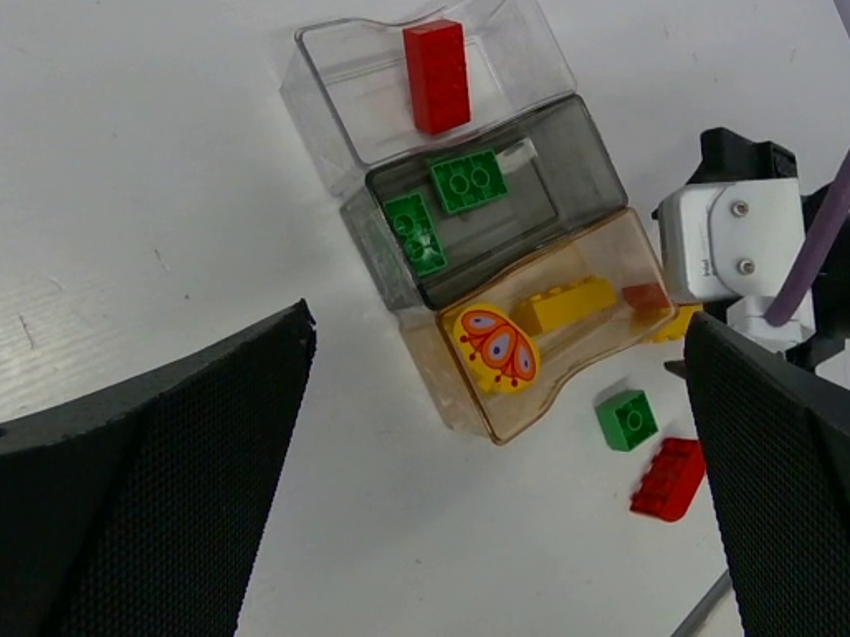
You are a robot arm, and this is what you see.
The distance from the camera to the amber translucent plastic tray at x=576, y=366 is 16 inches.
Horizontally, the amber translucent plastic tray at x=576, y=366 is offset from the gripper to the right.
